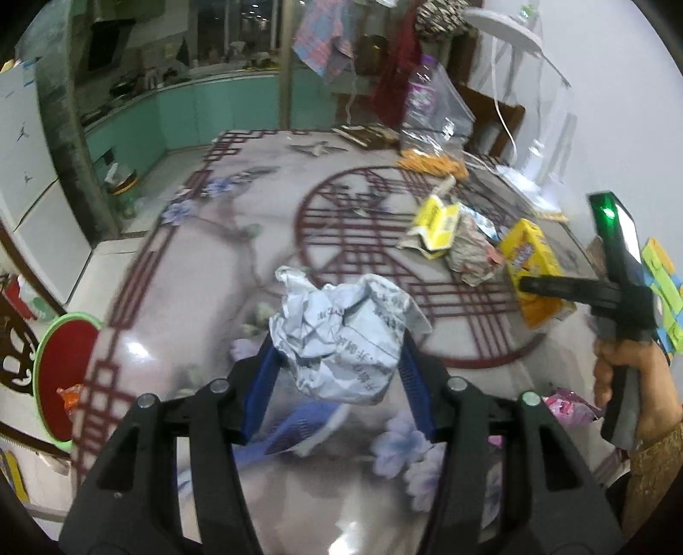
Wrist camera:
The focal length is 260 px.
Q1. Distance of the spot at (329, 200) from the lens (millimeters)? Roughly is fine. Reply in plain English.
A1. The spot at (329, 200) sits about 410 millimeters away.

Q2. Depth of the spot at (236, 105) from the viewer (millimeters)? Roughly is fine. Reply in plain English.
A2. The spot at (236, 105) sits about 2044 millimeters away.

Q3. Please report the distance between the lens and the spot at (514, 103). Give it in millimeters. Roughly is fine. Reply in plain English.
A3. The spot at (514, 103) sits about 623 millimeters away.

